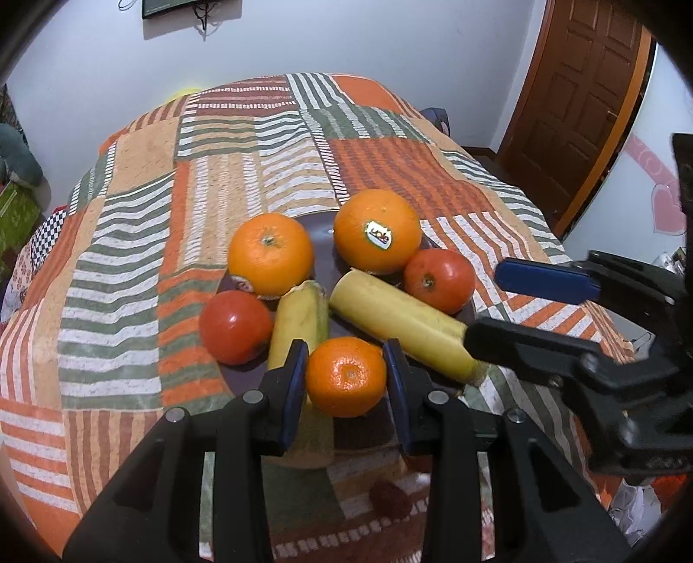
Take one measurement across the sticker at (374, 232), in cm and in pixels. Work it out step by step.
Real size: about 2.0 cm
Edge pixels: (365, 228), (391, 241)
Size in pixels = sqrt((391 - 365)^2 + (241 - 228)^2) = 29 px
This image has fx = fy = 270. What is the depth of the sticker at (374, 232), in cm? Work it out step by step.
Depth = focal length * real size / size in pixels = 270 * 2.0 / 29 = 18.6 cm
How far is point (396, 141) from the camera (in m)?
0.359
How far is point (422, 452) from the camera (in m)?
0.065
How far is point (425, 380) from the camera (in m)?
0.087
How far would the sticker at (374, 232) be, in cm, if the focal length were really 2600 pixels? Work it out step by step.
Depth = focal length * real size / size in pixels = 2600 * 2.0 / 29 = 179.3 cm
